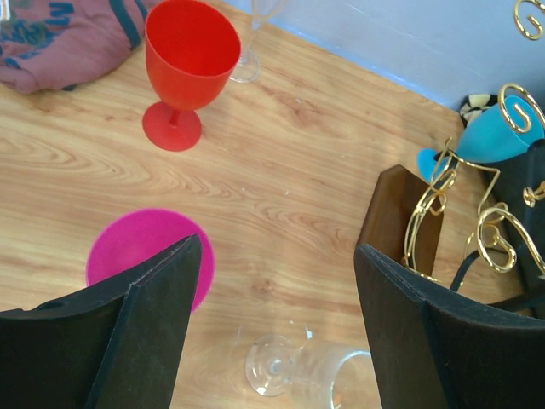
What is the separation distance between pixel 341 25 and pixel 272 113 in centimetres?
20.6

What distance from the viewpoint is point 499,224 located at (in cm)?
63.4

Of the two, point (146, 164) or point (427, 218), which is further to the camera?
point (427, 218)

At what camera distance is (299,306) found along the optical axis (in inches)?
17.06

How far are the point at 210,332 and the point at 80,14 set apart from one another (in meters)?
0.41

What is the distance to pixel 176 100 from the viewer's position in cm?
32.4

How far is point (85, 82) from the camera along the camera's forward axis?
1.302 feet

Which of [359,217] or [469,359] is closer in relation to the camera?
[469,359]

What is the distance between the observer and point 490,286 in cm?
58.2

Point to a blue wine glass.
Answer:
[494,141]

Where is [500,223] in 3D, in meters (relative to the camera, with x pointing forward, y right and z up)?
(0.635, 0.429, -0.031)

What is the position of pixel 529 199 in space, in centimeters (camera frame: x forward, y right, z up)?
(35.4, 27.1, 0.8)

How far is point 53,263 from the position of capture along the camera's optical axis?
342 mm

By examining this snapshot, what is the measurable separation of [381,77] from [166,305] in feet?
2.10

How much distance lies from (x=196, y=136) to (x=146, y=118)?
65mm

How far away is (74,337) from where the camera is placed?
2.36 inches

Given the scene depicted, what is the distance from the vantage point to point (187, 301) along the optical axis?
13.3cm

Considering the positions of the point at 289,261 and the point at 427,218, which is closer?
the point at 289,261
